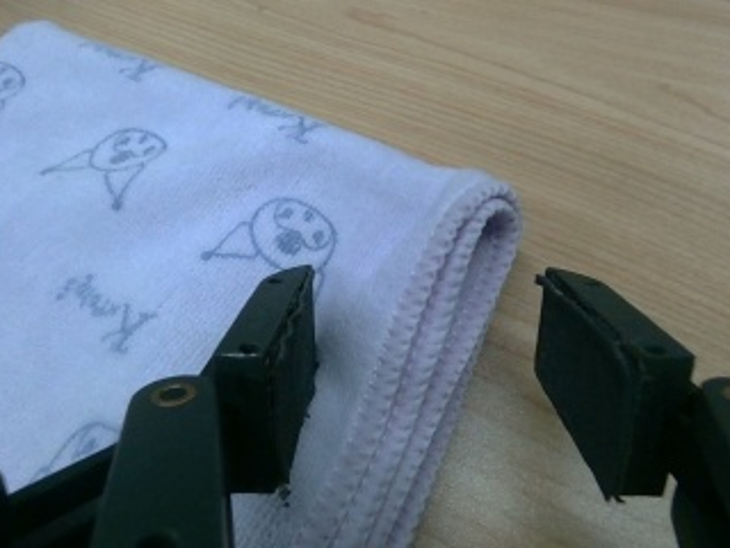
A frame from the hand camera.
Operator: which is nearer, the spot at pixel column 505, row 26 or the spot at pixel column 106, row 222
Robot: spot at pixel column 106, row 222
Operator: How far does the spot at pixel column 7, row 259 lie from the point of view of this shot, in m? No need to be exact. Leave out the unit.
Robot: 0.11
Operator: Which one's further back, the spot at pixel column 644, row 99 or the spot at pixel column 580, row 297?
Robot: spot at pixel column 644, row 99
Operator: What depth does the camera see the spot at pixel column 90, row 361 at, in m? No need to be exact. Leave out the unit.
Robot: 0.10
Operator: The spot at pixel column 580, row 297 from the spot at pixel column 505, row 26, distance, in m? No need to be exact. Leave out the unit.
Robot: 0.14
